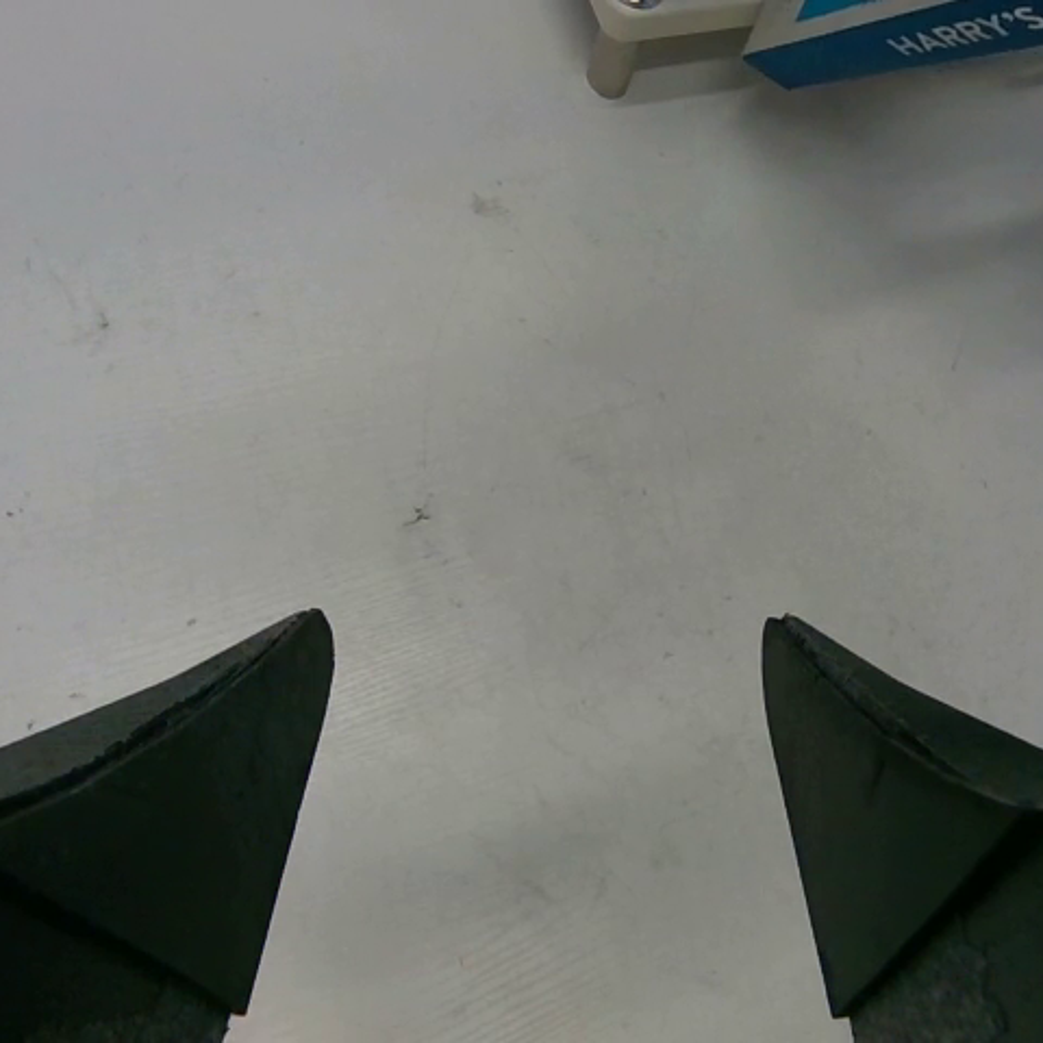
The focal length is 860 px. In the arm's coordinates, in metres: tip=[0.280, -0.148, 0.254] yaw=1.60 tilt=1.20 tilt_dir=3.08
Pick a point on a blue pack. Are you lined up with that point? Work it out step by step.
Blue pack: pixel (807, 42)
Spot straight below the gripper: (454, 731)
Gap right in the image ≈ 0.130 m
Gap up in the image ≈ 0.288 m
Image right, in the arm's axes = (cos(yaw), sin(yaw)) = (cos(1.60), sin(1.60)) = (-0.029, 1.000)
Image up, in the arm's axes = (-sin(yaw), cos(yaw)) = (-1.000, -0.029)
Move = gap right × image right + gap up × image up = 0.130 × (-0.029, 1.000) + 0.288 × (-1.000, -0.029) = (-0.292, 0.122) m
Target = tip + move = (0.280, -0.148) + (-0.292, 0.122) = (-0.012, -0.026) m
Length of the move = √((-0.292)² + 0.122²) = 0.316 m
Lined up (within 0.02 m)? 0.316 ≥ 0.02, so no
